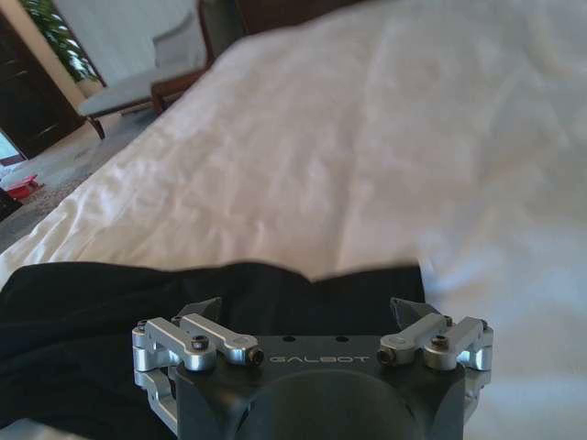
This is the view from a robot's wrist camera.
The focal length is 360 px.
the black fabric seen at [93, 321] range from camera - 0.382m
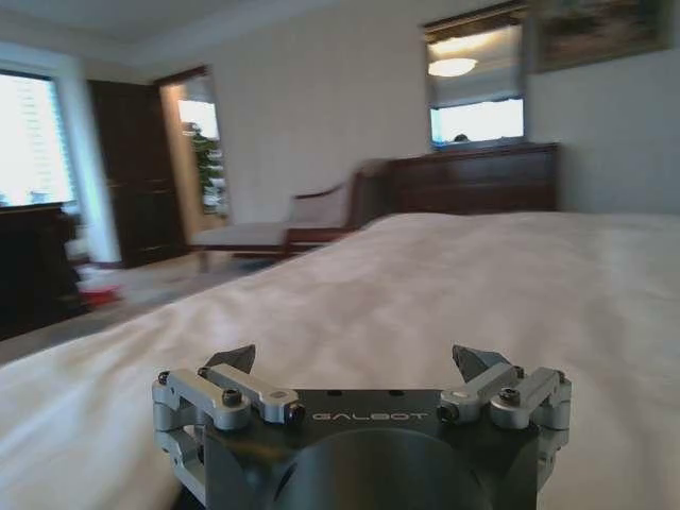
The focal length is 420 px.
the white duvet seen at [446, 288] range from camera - 0.631m
